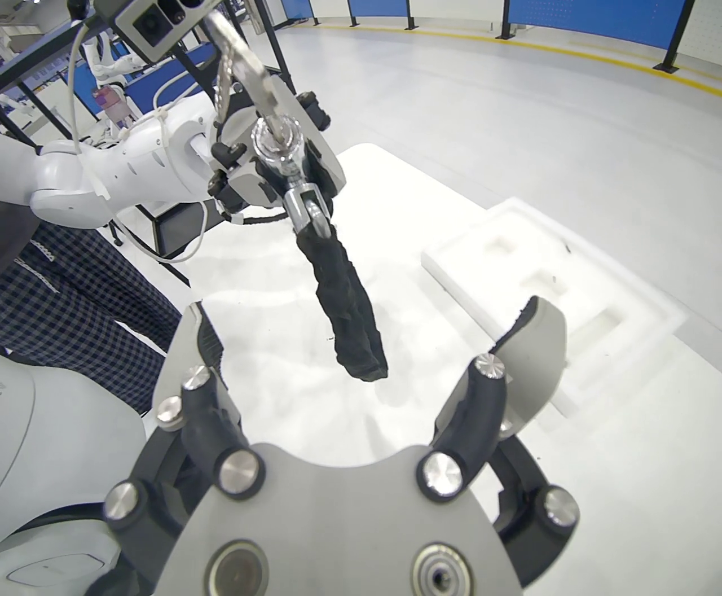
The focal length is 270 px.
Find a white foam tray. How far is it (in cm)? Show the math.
Pixel: (517, 255)
Edges: (485, 217), (626, 367)
Span in the image = sqrt((626 - 485)**2 + (367 - 217)**2) = 206 px
Actual span ~ 29.1 cm
Distance = focal length * actual span / span in the image = 270 * 29.1 / 206 = 38.1 cm
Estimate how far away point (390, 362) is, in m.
0.41
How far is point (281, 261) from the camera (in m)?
0.59
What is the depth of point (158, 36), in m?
0.14
